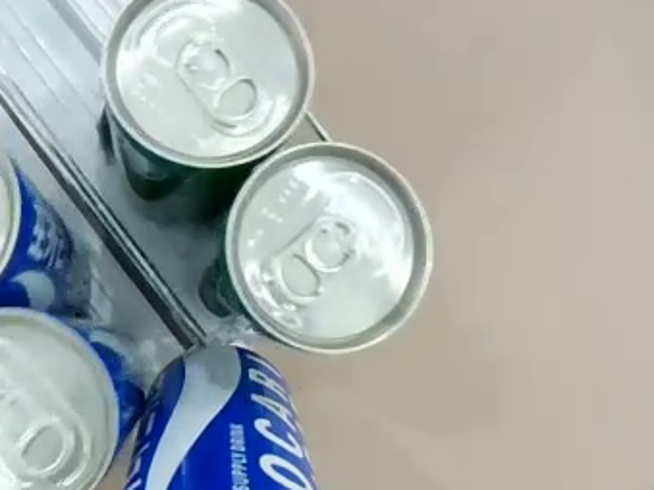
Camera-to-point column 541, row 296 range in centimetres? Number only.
34.8

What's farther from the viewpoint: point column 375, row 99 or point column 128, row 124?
point column 375, row 99

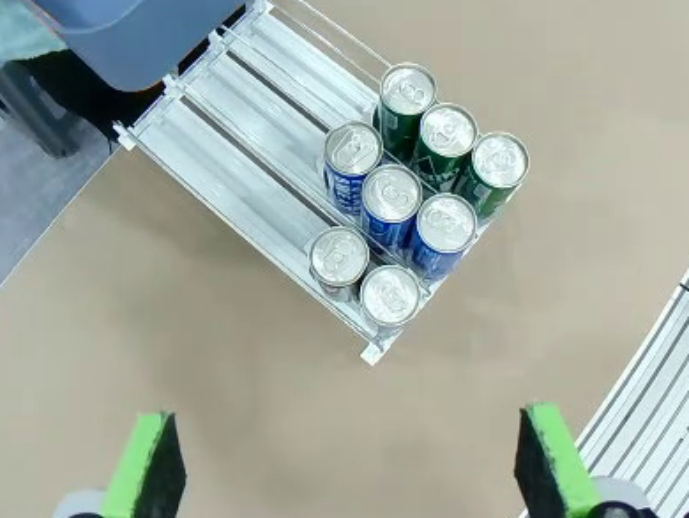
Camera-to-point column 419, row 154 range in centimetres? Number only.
56.9

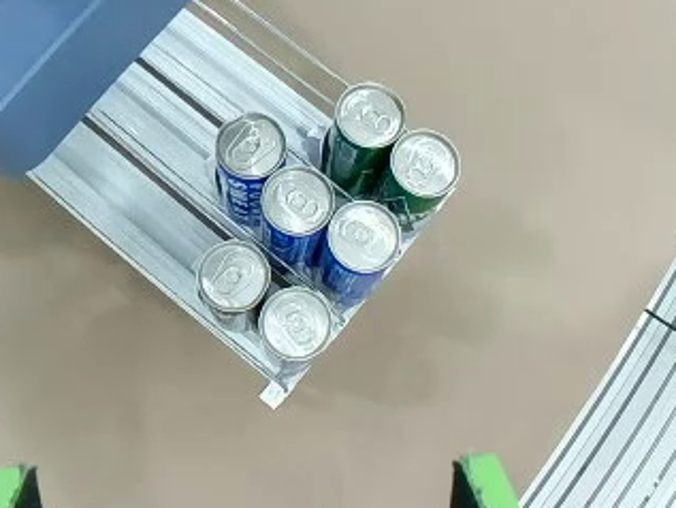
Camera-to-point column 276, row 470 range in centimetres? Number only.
62.8

